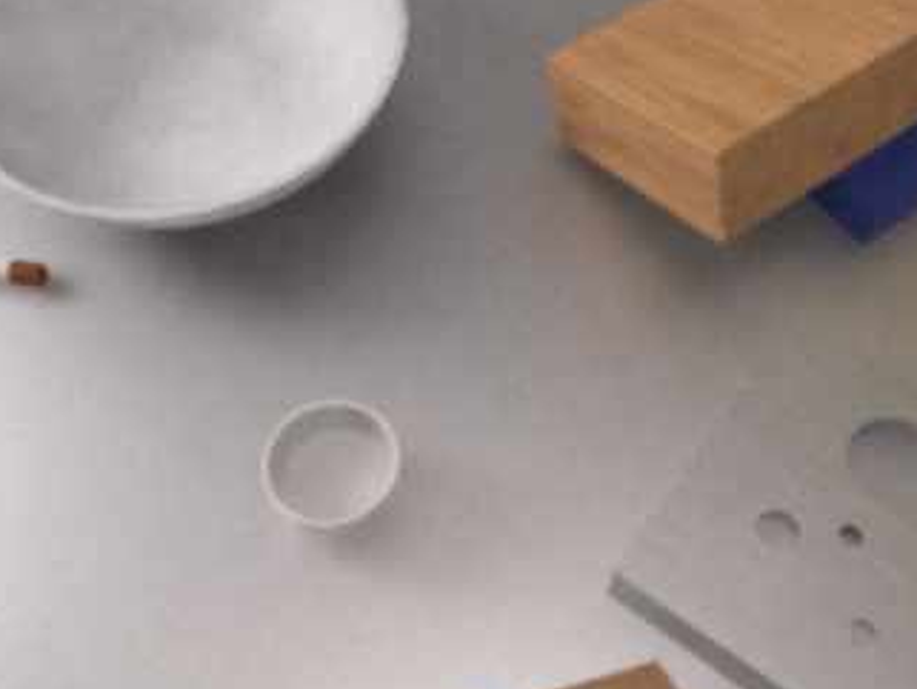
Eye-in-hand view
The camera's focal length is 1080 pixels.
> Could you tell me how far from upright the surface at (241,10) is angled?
About 60°.
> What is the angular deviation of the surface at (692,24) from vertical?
About 72°.
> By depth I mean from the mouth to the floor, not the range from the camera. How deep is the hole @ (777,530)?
About 0.2 inches.
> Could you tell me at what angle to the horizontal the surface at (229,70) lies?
About 0°.
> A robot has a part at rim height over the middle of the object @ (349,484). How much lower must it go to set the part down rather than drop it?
About 0.6 inches.
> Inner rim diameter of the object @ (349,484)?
About 1.4 inches.
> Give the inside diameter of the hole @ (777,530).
About 0.5 inches.
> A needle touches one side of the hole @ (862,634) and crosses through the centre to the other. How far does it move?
About 0.3 inches.
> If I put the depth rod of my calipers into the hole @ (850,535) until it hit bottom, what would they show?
About 0.3 inches.
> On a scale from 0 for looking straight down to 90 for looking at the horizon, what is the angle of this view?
About 30°.
